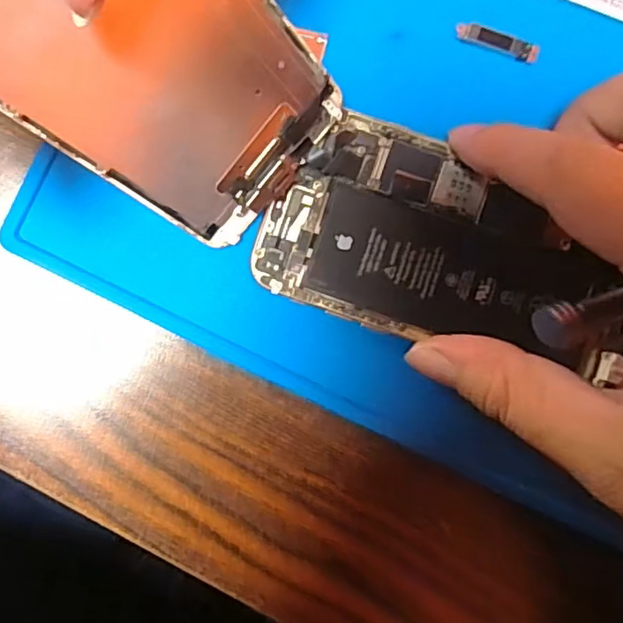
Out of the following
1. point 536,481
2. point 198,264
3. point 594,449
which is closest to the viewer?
point 594,449

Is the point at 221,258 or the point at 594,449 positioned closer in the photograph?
the point at 594,449

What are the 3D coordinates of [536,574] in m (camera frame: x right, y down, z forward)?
(0.070, 0.086, 0.223)

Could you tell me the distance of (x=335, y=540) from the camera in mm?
210

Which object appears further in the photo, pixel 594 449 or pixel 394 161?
pixel 394 161

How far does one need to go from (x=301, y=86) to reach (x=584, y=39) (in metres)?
0.109

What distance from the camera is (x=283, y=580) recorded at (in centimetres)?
20.8

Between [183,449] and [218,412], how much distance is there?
0.057 feet

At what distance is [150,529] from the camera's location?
0.197 metres

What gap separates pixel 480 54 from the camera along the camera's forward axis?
207mm

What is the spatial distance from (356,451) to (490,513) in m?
0.048

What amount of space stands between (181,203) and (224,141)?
0.073 feet

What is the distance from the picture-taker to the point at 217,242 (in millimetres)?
185

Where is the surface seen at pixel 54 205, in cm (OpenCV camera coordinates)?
(-8.8, -3.6, 18.0)

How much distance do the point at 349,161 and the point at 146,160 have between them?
74 mm

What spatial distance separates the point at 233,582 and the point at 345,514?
1.76 inches

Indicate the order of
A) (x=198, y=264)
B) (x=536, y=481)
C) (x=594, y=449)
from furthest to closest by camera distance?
1. (x=536, y=481)
2. (x=198, y=264)
3. (x=594, y=449)

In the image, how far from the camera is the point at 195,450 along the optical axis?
198mm

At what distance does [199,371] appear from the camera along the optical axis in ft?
0.647

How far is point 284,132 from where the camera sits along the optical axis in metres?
0.174

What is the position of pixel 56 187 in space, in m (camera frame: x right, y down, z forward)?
(-0.087, -0.042, 0.180)

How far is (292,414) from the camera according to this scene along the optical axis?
0.205 m
